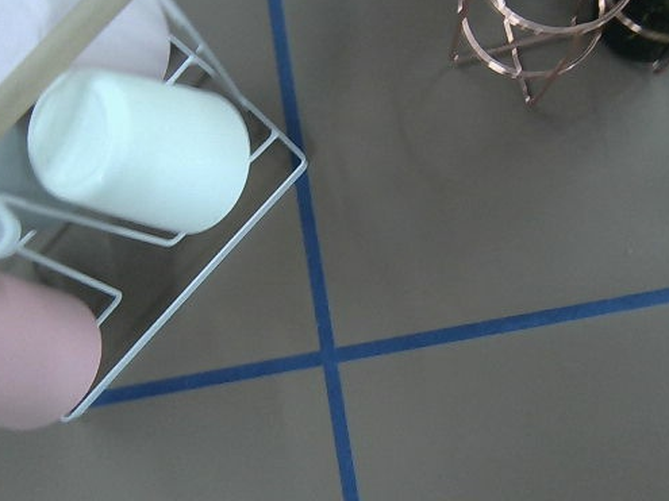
[request] Pixel 269,66 and pixel 89,101: which one is nearer to the camera?
A. pixel 269,66
B. pixel 89,101
[reply] B. pixel 89,101
[request] So how far away from us is pixel 523,470 in this picture?
A. 589 mm
B. 871 mm
C. 398 mm
[reply] C. 398 mm
[request] Quick one: depth of pixel 585,66?
A. 253 mm
B. 94 mm
C. 416 mm
D. 154 mm
[reply] C. 416 mm
[request] Distance between pixel 269,66 and pixel 508,320 please
A. 117 mm
B. 236 mm
[reply] B. 236 mm
[request] Depth estimate for pixel 358,264, please.
A. 418 mm
B. 297 mm
[reply] A. 418 mm
